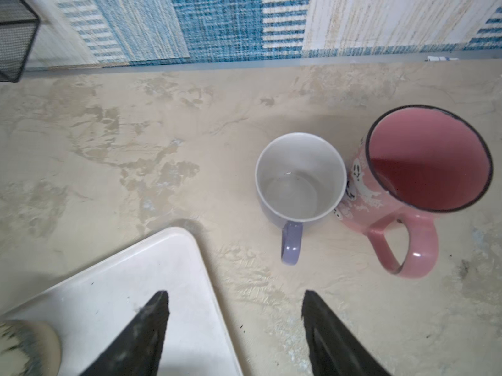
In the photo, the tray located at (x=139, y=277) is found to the left of the gripper.
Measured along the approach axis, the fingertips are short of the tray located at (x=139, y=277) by 14cm.
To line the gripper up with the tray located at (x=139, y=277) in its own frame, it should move 12cm to the left and 14cm down.
